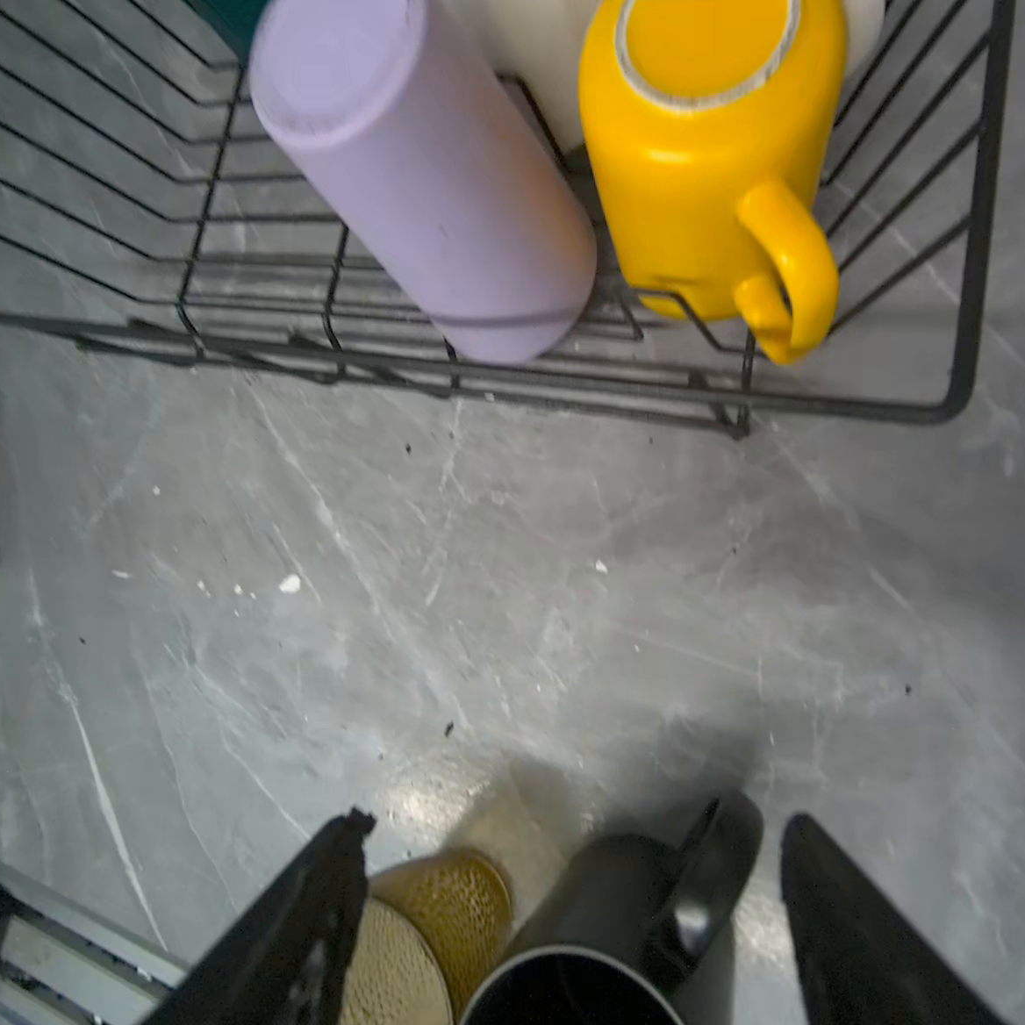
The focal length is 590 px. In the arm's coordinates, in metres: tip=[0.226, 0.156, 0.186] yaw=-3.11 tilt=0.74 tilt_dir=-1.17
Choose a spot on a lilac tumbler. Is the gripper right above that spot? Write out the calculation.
Lilac tumbler: pixel (388, 111)
Spot straight below the gripper: (687, 716)
Error right in the picture: about -0.053 m
Error up in the picture: about 0.161 m
Picture right, in the arm's axes = (cos(yaw), sin(yaw)) = (cos(-3.11), sin(-3.11)) = (-1.000, -0.032)
Picture up, in the arm's axes = (-sin(yaw), cos(yaw)) = (0.032, -1.000)
Move = error right * picture right + error up * picture up = -0.053 * (-1.000, -0.032) + 0.161 * (0.032, -1.000) = (0.058, -0.159) m
New position = tip + move = (0.226, 0.156) + (0.058, -0.159) = (0.284, -0.003) m
Length of the move = sqrt(0.058^2 + (-0.159)^2) = 0.169 m
Lined up (within 0.02 m)? 0.169 >= 0.02, so no
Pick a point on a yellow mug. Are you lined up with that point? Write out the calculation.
Yellow mug: pixel (710, 82)
Spot straight below the gripper: (687, 716)
Error right in the picture: about 0.029 m
Error up in the picture: about 0.172 m
Picture right, in the arm's axes = (cos(yaw), sin(yaw)) = (cos(-3.11), sin(-3.11)) = (-1.000, -0.032)
Picture up, in the arm's axes = (-sin(yaw), cos(yaw)) = (0.032, -1.000)
Move = error right * picture right + error up * picture up = 0.029 * (-1.000, -0.032) + 0.172 * (0.032, -1.000) = (-0.023, -0.173) m
New position = tip + move = (0.226, 0.156) + (-0.023, -0.173) = (0.203, -0.017) m
Length of the move = sqrt((-0.023)^2 + (-0.173)^2) = 0.175 m
Lined up (within 0.02 m)? 0.175 >= 0.02, so no
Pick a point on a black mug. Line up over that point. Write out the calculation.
Black mug: pixel (563, 1007)
Spot straight below the gripper: (687, 716)
Error right in the picture: about -0.054 m
Error up in the picture: about -0.106 m
Picture right, in the arm's axes = (cos(yaw), sin(yaw)) = (cos(-3.11), sin(-3.11)) = (-1.000, -0.032)
Picture up, in the arm's axes = (-sin(yaw), cos(yaw)) = (0.032, -1.000)
Move = error right * picture right + error up * picture up = -0.054 * (-1.000, -0.032) + (-0.106) * (0.032, -1.000) = (0.051, 0.108) m
New position = tip + move = (0.226, 0.156) + (0.051, 0.108) = (0.277, 0.264) m
Length of the move = sqrt(0.051^2 + 0.108^2) = 0.119 m
Lined up before the move (within 0.02 m)? 0.119 >= 0.02, so no
